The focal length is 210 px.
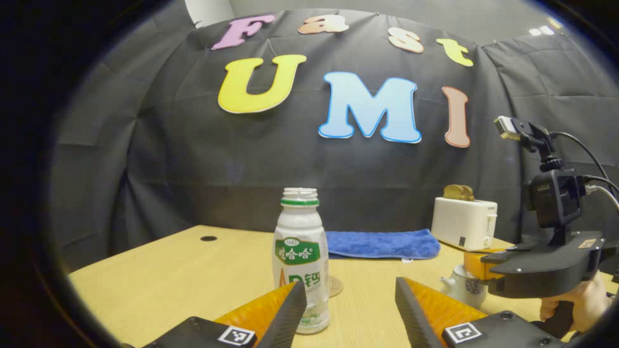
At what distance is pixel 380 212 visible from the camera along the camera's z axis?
2.054ft

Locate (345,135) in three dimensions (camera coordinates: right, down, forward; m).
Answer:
(0.114, -0.144, 0.648)

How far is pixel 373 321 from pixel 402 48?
1061mm

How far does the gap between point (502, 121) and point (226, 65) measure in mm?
1020

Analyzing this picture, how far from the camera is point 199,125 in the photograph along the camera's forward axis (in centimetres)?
74.0

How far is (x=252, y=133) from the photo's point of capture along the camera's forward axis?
0.700 meters

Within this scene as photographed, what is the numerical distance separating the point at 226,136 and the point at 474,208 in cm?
86.4

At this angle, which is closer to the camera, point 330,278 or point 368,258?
point 330,278

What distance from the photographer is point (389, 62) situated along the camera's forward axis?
0.671m

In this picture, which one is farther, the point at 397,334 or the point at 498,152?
the point at 498,152

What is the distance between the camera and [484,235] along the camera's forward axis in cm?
37.4

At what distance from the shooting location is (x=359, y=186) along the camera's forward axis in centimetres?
64.0

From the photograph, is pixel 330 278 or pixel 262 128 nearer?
pixel 330 278

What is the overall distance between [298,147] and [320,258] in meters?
0.525

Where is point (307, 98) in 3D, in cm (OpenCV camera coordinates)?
(-1.6, -30.7, 68.2)

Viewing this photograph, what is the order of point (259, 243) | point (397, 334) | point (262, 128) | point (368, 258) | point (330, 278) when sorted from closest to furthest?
point (397, 334)
point (330, 278)
point (368, 258)
point (259, 243)
point (262, 128)

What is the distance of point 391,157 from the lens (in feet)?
2.088

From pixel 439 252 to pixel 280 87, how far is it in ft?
2.681

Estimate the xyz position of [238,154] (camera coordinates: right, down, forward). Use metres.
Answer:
(-0.258, -0.082, 0.701)

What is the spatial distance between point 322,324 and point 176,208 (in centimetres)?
80.2

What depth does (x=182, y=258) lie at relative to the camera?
40.9 cm

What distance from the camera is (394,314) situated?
0.207m

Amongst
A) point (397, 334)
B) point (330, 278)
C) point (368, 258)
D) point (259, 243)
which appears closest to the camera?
point (397, 334)
